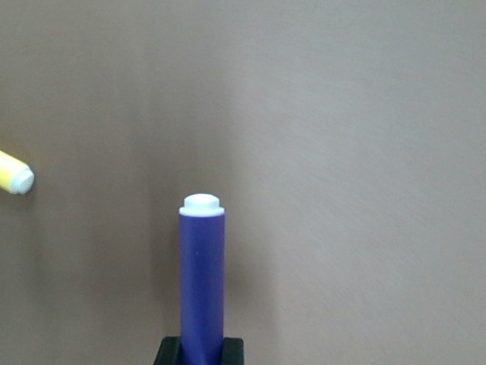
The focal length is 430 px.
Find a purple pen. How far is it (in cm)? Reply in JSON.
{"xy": [200, 216], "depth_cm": 14.0}
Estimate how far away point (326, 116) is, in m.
0.210
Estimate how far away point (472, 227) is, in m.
0.213
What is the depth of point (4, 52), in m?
0.211
